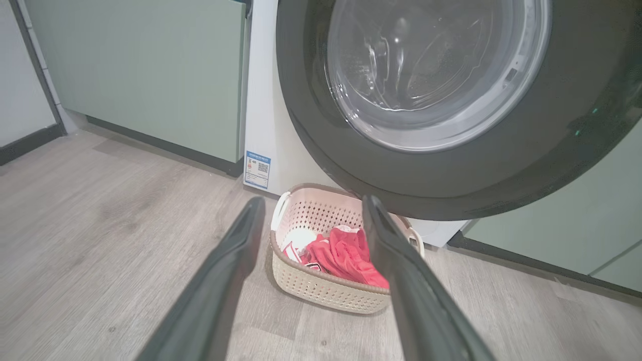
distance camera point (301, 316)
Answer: Around 519 millimeters
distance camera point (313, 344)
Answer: Around 482 millimeters
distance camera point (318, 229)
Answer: Around 666 millimeters
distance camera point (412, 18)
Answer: Around 433 millimeters
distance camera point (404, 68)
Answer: Around 490 millimeters
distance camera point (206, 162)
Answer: Around 788 millimeters
